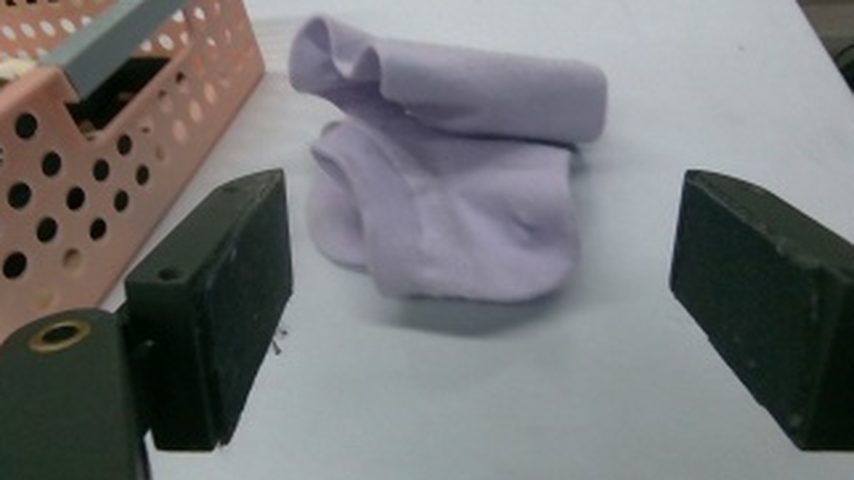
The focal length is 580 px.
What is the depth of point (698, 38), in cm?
27.0
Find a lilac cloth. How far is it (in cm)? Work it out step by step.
Location: (438, 197)
Edges: (315, 148), (568, 192)
Size in pixels = sqrt((568 - 315)^2 + (192 - 148)^2) = 257 px
Physical size ≈ 9.7 cm
Depth = focal length * physical size / size in pixels = 580 * 9.7 / 257 = 21.9 cm
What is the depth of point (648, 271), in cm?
17.8
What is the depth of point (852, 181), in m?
0.189
